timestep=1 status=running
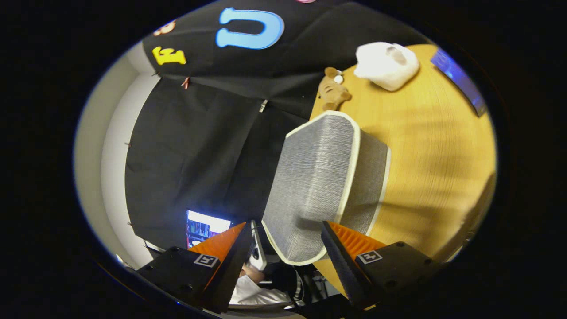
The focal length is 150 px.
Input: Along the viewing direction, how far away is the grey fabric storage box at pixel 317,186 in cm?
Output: 18.1
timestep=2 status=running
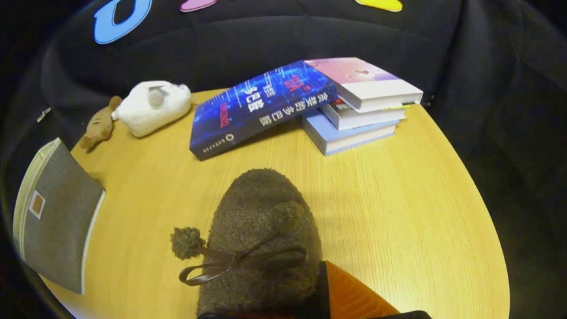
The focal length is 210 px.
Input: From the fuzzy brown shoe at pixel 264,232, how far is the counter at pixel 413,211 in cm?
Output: 23.8
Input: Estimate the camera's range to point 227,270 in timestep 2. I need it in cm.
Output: 10.2
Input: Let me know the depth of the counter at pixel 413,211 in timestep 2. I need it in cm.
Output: 25.3
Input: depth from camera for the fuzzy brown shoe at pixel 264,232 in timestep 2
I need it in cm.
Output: 12.2
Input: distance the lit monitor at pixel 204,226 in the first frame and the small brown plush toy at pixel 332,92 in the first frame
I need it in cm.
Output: 119.5
